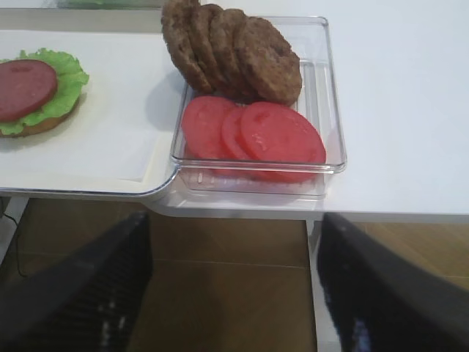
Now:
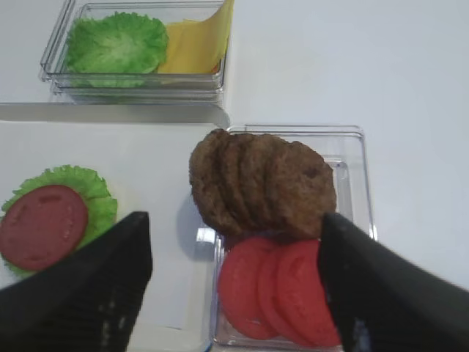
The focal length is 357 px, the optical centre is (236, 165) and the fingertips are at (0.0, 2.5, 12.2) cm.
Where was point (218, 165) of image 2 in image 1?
[189, 16]
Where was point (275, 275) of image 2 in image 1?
[240, 120]
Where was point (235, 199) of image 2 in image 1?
[204, 45]
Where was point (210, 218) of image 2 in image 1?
[179, 55]
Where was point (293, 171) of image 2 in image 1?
[261, 37]
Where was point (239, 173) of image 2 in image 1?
[209, 27]
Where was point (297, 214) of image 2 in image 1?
[263, 68]
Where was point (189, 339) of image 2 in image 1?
[150, 185]
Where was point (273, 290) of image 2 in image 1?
[237, 132]
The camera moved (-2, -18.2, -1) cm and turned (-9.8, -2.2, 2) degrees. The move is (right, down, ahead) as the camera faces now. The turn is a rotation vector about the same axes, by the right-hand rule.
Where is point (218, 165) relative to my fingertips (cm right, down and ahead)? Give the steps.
Match in image 1: (189, 16)
Lens distortion: small
Corrected for the turn = (189, 16) rotated by (9.8, 2.2, -2) degrees = (192, -59)
Disparity in y = -59 - 165 = -224 px
Pixels from centre = -59 - 165 = -224 px
Depth = (focal length * move down - pixels from centre * move ahead) / disparity = (357 * (-18.2) - (-224) * (-1)) / (-224) = (-6497.4 - 224) / (-224) = -6721.4 / (-224) = 30.0 cm
Right of the camera = (x - centre x) * depth / focal length = (218 - 236) * 30.0 / 357 = -1.5 cm
Down from the camera = (y - centre y) * depth / focal length = (165 - 165) * 30.0 / 357 = 0.0 cm
Offset = (right, down, depth) - fingertips = (-1.5, 0.0, 30.0) - (0.0, 2.5, 12.2) = (-1.5, -2.5, 17.8) cm
If I closed now, would that point be between the fingertips? no
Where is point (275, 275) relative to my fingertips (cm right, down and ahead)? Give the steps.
Match in image 1: (240, 120)
Lens distortion: small
Corrected for the turn = (240, 120) rotated by (9.8, 2.2, -2) degrees = (251, 56)
Disparity in y = 56 - 275 = -219 px
Pixels from centre = 56 - 165 = -109 px
Depth = (focal length * move down - pixels from centre * move ahead) / disparity = (357 * (-18.2) - (-109) * (-1)) / (-219) = (-6497.4 - 109) / (-219) = -6606.4 / (-219) = 30.2 cm
Right of the camera = (x - centre x) * depth / focal length = (275 - 236) * 30.2 / 357 = 3.3 cm
Down from the camera = (y - centre y) * depth / focal length = (275 - 165) * 30.2 / 357 = 9.3 cm
Offset = (right, down, depth) - fingertips = (3.3, 9.3, 30.2) - (0.0, 2.5, 12.2) = (3.3, 6.8, 18.0) cm
If I closed now, would that point be between the fingertips? no
